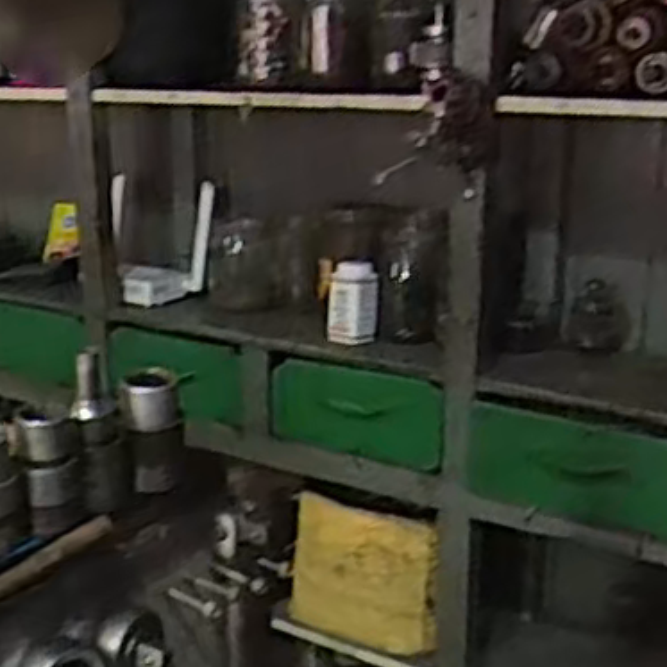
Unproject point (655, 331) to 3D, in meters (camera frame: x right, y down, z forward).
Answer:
(0.430, -0.001, 1.495)

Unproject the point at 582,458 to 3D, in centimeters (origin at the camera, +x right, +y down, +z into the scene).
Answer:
(27.9, 14.2, 124.2)

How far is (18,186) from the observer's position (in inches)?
84.41

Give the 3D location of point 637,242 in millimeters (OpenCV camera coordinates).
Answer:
(398, -118, 1471)

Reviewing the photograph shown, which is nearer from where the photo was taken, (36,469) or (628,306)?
(36,469)

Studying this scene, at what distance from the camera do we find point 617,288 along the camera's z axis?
1497 millimetres

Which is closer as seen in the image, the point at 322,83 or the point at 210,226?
the point at 322,83

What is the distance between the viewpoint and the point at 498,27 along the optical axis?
4.162ft

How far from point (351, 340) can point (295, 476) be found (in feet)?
0.786

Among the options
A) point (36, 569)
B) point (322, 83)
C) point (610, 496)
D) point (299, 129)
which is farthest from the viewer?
point (299, 129)

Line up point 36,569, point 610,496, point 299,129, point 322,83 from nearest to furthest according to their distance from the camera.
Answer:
point 36,569
point 610,496
point 322,83
point 299,129

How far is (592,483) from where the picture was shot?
124.9 centimetres

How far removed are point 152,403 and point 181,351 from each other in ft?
3.640

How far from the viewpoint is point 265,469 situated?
1646 mm

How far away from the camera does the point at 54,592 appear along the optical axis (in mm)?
531

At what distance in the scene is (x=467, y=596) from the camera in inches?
57.16

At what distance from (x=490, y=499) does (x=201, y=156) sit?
793 millimetres

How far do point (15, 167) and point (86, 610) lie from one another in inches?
67.35

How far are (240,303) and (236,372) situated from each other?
205mm

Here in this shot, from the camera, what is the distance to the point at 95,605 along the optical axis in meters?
0.566

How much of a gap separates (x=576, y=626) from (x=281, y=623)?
1.449 ft

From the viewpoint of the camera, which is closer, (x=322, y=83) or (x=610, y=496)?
(x=610, y=496)

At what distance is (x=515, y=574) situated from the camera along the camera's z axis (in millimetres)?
1652
